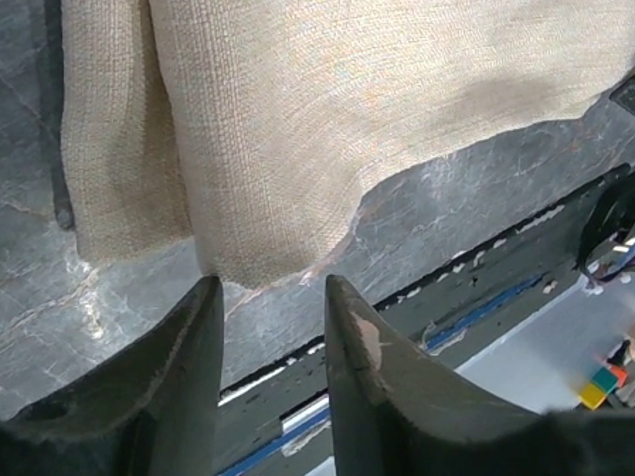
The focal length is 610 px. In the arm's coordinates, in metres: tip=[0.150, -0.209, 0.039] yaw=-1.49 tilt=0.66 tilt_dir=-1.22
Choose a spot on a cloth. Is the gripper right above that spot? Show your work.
Cloth: pixel (333, 20)
Where the gripper would land: (267, 283)
Gap right in the image: about 0.038 m
Gap up in the image: about 0.049 m
Image right, in the arm's axes = (cos(yaw), sin(yaw)) = (cos(-1.49), sin(-1.49)) = (0.081, -0.997)
Image up, in the arm's axes = (-sin(yaw), cos(yaw)) = (0.997, 0.081)
Move = gap right * image right + gap up * image up = 0.038 * (0.081, -0.997) + 0.049 * (0.997, 0.081) = (0.052, -0.034) m
New position = tip + move = (0.150, -0.209) + (0.052, -0.034) = (0.202, -0.243) m
Distance to move = sqrt(0.052^2 + (-0.034)^2) = 0.062 m
Lined up (within 0.02 m)? 0.062 >= 0.02, so no
